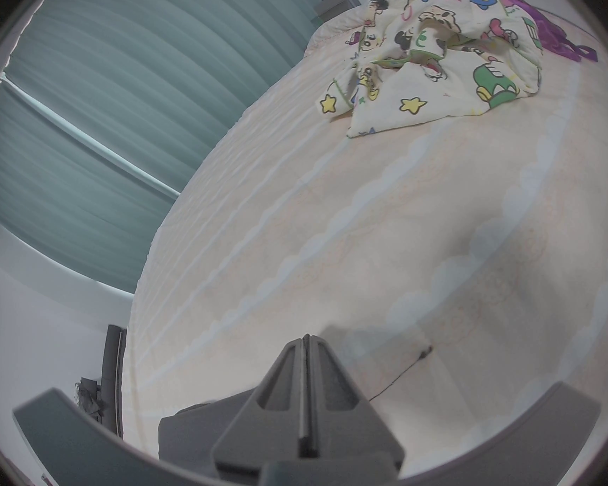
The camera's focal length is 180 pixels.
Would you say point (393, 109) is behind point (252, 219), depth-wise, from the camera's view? no
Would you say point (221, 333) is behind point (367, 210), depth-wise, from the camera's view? yes
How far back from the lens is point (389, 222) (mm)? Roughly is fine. 109
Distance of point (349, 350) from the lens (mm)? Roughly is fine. 91
